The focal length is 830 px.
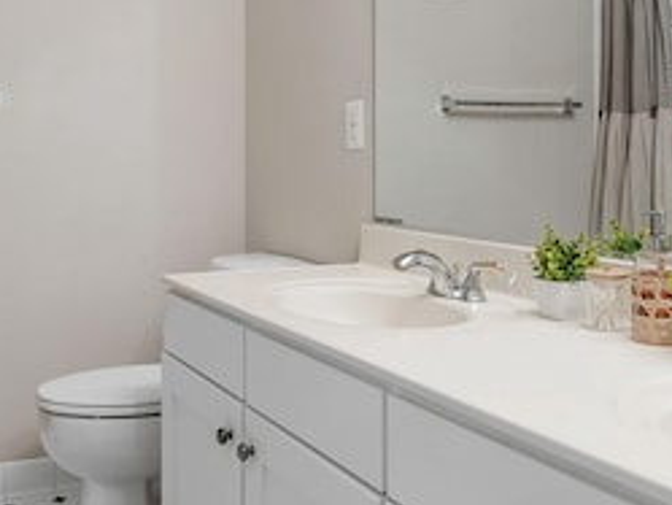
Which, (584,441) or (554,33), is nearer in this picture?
(584,441)

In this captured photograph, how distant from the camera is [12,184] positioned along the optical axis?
243cm

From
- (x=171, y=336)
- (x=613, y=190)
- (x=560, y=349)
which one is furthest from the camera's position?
(x=171, y=336)

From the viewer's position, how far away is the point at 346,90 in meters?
2.24

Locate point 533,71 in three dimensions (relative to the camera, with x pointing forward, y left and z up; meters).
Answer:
(1.70, -0.38, 0.36)

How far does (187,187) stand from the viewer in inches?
106

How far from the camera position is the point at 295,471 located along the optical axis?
54.9 inches

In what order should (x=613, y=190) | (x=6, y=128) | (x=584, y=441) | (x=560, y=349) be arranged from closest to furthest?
(x=584, y=441)
(x=560, y=349)
(x=613, y=190)
(x=6, y=128)

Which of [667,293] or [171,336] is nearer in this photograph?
[667,293]

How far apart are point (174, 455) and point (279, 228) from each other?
893 mm

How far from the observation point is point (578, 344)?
1.33m

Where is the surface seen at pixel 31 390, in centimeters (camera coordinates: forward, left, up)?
(253, 95, -43)

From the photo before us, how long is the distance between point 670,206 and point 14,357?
6.22ft

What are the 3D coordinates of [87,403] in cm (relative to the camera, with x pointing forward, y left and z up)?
(210, 64, -38)

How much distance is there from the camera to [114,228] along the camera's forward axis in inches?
102

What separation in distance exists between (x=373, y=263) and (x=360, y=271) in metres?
0.11

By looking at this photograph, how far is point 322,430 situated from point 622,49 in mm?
838

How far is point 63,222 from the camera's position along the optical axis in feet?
8.26

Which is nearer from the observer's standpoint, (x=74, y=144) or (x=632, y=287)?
(x=632, y=287)

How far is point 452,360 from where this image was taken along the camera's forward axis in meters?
1.18

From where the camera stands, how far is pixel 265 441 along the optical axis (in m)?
1.50

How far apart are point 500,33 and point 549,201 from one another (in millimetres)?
372

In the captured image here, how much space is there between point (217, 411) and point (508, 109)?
2.81 feet
